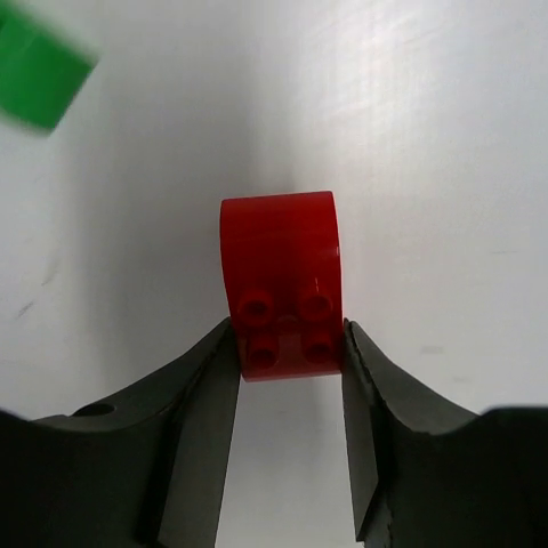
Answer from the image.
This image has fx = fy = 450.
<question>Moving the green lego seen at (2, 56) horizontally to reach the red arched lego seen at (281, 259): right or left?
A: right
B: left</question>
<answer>A</answer>
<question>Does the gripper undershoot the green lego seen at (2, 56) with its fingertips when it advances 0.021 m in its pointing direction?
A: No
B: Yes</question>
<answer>B</answer>
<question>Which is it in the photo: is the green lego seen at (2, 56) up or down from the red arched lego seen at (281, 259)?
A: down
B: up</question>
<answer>B</answer>
